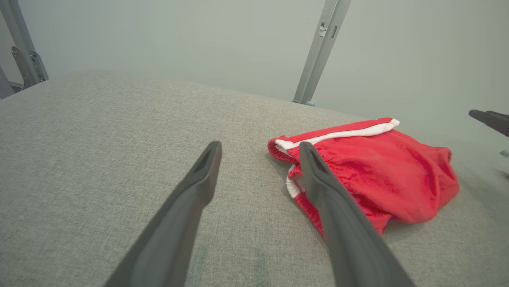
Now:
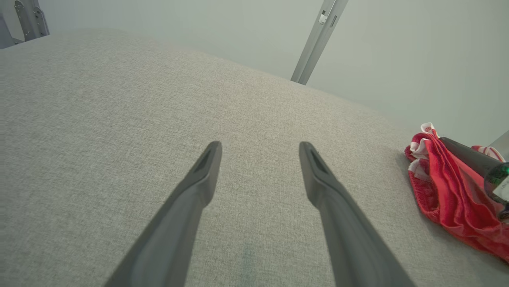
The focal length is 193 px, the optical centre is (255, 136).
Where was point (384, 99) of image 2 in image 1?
[398, 106]
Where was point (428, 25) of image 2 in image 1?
[437, 25]
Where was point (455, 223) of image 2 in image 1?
out of view
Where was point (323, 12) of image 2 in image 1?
[322, 25]
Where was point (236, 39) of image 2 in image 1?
[233, 61]
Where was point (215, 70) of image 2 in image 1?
[211, 106]
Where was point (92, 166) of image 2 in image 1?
[58, 272]
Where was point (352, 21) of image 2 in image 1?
[354, 30]
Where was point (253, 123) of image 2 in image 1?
[257, 174]
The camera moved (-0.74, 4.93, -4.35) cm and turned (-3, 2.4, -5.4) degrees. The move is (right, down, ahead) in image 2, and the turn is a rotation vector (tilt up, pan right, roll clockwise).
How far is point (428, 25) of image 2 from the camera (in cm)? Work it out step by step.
In image 1: (437, 25)
Lens distortion: too large to triangulate
Depth by eye ≈ 61.2 cm
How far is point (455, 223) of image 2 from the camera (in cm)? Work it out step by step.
In image 1: out of view, so can't triangulate
Depth by eye ≈ 20.2 cm
